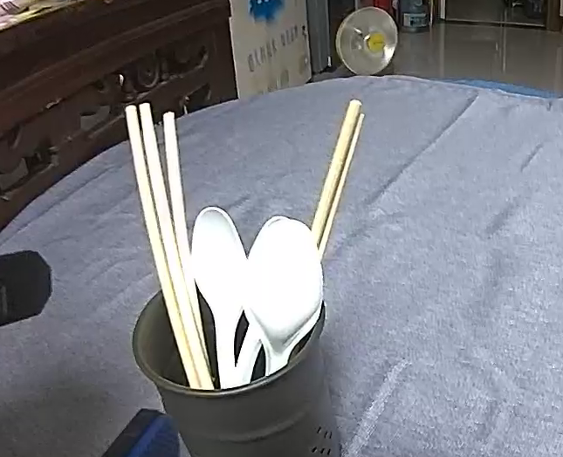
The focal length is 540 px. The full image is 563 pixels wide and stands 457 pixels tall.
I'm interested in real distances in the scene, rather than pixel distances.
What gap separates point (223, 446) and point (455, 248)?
272 millimetres

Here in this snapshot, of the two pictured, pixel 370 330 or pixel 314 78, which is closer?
pixel 370 330

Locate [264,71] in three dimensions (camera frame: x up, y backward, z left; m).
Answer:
(0.677, -2.259, 0.093)

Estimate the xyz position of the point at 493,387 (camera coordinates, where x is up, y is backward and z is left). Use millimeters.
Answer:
(-94, -287, -122)

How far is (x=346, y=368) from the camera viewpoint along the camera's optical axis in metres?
0.320

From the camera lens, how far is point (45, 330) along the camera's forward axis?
1.298 ft

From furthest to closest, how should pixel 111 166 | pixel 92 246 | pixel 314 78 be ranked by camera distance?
pixel 314 78, pixel 111 166, pixel 92 246

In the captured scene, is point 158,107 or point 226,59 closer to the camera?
point 158,107

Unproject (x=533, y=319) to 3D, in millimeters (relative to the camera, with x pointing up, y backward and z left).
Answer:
(-62, -329, -168)

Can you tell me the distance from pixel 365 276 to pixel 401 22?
4092 millimetres

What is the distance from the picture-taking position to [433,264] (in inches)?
15.63

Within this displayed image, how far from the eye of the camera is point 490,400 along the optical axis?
0.915 ft

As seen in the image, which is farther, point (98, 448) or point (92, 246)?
point (92, 246)

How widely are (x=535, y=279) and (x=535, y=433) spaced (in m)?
0.144

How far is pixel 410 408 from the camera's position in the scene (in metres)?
0.285

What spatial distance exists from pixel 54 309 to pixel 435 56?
3.349 m

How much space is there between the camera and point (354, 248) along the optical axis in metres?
0.429

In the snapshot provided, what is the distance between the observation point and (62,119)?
66.0 cm

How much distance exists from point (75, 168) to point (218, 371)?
21.26 inches

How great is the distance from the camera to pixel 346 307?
1.216 ft

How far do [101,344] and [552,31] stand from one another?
4.560 meters

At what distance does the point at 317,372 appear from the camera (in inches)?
8.28

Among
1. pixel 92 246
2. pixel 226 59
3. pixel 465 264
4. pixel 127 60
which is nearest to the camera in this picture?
pixel 465 264
